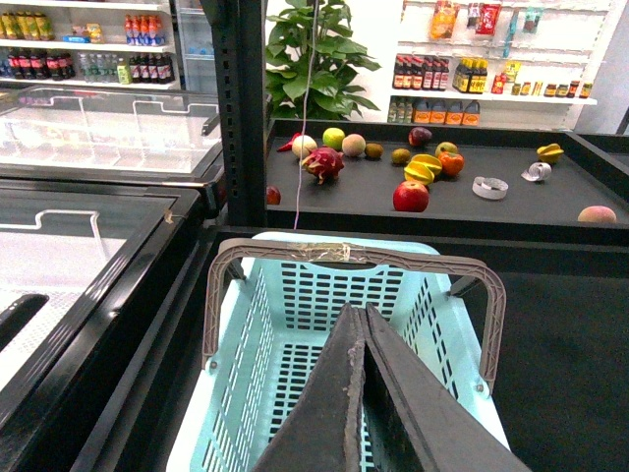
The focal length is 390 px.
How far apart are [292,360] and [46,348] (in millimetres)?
349

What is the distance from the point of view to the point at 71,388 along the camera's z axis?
454 millimetres

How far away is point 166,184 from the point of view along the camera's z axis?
88.5 cm

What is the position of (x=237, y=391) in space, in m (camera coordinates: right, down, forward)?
(-0.089, 0.173, 0.451)

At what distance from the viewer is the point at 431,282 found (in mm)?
572

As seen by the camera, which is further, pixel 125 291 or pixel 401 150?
pixel 401 150

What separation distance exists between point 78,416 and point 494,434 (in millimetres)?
462

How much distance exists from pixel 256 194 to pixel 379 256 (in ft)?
1.945

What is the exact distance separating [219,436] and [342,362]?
377mm

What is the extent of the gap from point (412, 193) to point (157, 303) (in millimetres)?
722

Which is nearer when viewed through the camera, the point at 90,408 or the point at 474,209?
the point at 90,408

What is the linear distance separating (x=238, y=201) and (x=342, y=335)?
84.7 centimetres

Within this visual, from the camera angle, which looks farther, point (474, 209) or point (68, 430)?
point (474, 209)

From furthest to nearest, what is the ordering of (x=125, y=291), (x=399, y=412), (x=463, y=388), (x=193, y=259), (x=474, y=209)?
(x=474, y=209) > (x=193, y=259) > (x=125, y=291) > (x=463, y=388) > (x=399, y=412)

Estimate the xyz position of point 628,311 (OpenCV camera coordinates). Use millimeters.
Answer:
(647, 143, 800)

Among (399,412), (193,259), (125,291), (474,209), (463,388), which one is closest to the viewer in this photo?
(399,412)

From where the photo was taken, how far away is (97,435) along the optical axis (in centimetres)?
48.3

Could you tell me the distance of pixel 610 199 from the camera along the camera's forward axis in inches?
49.08

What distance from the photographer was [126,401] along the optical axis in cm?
52.2

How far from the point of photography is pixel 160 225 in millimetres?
751

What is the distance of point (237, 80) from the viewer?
0.757m

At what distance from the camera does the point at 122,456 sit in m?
0.465

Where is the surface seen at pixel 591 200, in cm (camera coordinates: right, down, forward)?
(88.1, -13.3, 123.7)
